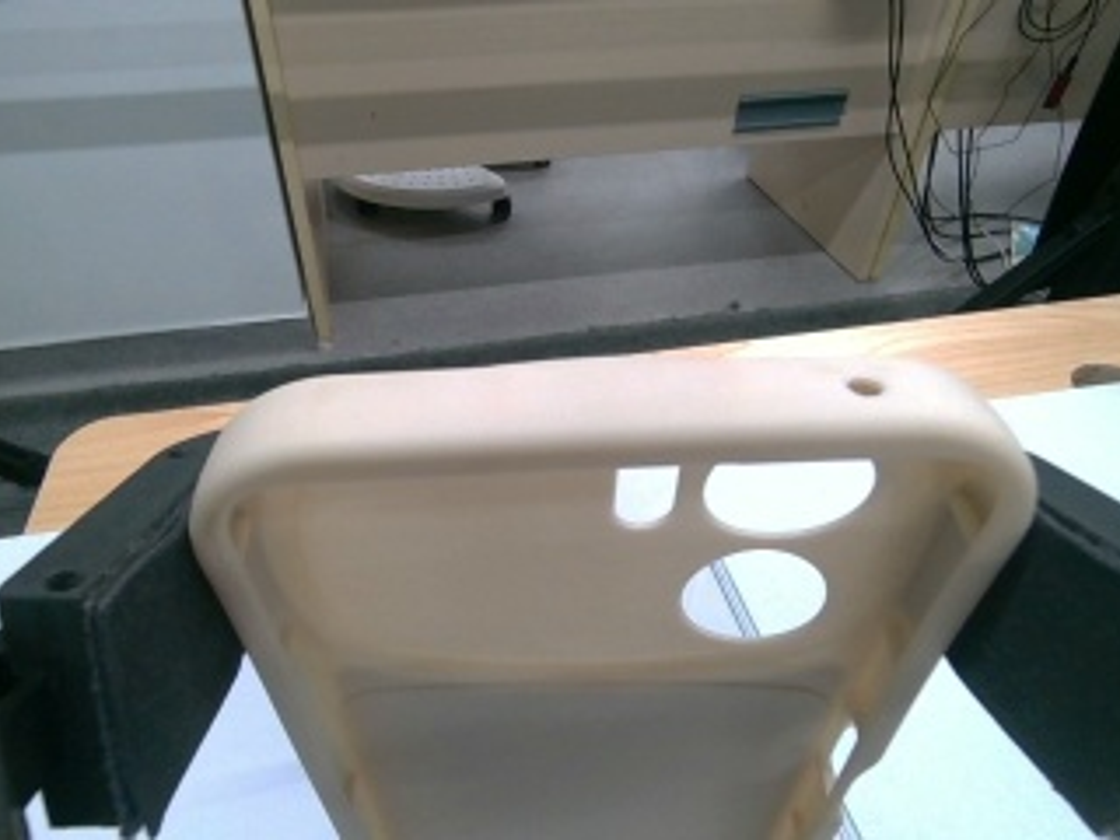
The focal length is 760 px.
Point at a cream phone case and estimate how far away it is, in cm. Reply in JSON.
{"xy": [603, 509], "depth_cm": 7.5}
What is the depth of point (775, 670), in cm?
8.9
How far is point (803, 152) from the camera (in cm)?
179.5
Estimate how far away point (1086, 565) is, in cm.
6.7
